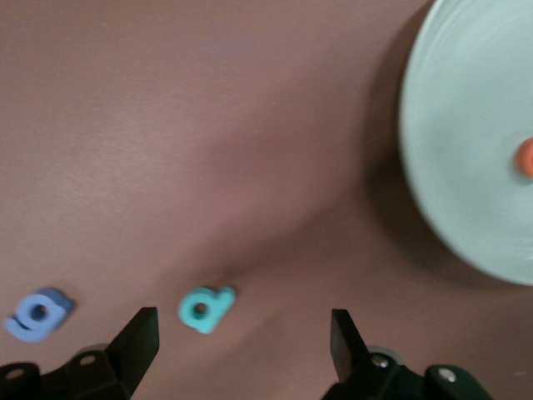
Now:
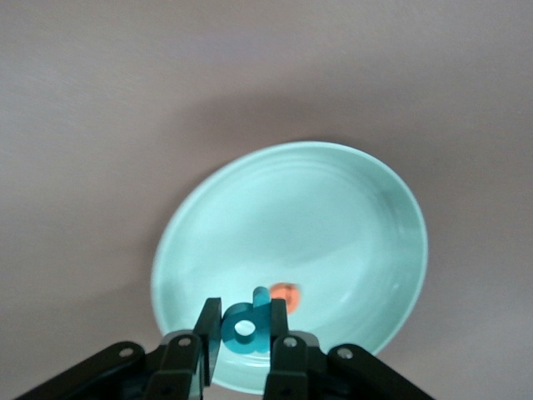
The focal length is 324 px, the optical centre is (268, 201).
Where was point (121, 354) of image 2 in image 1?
on the gripper
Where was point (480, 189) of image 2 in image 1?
out of view
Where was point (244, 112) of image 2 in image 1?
out of view
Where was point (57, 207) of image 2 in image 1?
[262, 108]
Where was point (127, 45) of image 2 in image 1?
out of view
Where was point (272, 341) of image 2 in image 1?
on the gripper
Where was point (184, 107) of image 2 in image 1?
out of view
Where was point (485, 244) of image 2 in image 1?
out of view
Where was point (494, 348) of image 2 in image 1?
out of view
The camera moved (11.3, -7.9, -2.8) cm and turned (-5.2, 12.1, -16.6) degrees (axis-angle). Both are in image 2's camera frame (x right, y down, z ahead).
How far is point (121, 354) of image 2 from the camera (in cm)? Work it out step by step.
Match in image 1: it moves with the camera, so can't triangulate
Depth ≈ 10.7 cm
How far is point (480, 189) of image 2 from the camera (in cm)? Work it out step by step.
Match in image 1: out of view, so can't triangulate
Depth ≈ 26.8 cm
